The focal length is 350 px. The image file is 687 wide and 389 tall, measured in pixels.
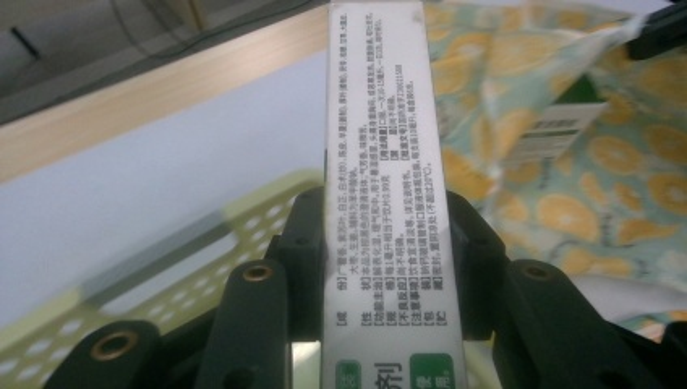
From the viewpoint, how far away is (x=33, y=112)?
1196 millimetres

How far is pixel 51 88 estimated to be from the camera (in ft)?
4.107

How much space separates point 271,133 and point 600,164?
1.015 ft

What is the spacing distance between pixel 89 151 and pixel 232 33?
50.64 inches

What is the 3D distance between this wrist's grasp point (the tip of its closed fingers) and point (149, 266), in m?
0.138

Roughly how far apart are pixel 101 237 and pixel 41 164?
0.432 ft

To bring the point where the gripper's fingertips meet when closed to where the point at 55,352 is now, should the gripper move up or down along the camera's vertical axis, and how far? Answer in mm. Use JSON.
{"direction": "down", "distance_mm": 78}

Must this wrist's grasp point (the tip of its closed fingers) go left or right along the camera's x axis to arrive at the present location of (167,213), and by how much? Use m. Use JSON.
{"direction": "left", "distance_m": 0.156}

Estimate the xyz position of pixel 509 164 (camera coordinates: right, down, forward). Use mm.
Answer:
(154, -27, 321)

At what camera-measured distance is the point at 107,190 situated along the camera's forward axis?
300 mm

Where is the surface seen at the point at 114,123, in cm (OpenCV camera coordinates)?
(-23.7, -7.3, 36.2)

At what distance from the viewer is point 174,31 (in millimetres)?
1418

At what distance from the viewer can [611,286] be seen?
0.874 feet

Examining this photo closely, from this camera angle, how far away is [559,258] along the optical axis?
262 mm

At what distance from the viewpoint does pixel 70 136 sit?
35.5cm

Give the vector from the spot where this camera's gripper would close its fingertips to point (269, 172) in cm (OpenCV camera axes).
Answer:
(-7.5, -2.6, 20.2)

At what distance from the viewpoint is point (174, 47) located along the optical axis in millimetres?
1370

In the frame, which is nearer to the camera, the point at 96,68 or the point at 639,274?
the point at 639,274

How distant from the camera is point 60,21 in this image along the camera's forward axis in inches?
55.92

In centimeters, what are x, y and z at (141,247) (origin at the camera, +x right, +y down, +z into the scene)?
(-15.8, 4.2, 27.6)

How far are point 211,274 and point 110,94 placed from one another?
0.284 metres

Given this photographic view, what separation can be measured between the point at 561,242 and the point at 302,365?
224 mm

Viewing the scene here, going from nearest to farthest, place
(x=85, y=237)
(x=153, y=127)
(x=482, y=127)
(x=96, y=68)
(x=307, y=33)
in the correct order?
(x=482, y=127), (x=85, y=237), (x=153, y=127), (x=307, y=33), (x=96, y=68)

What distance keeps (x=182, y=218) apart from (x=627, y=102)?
0.452 metres

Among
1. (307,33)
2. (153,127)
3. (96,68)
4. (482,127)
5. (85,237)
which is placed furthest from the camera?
(96,68)

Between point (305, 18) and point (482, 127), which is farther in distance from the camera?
point (305, 18)

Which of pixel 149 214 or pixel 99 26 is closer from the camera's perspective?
pixel 149 214
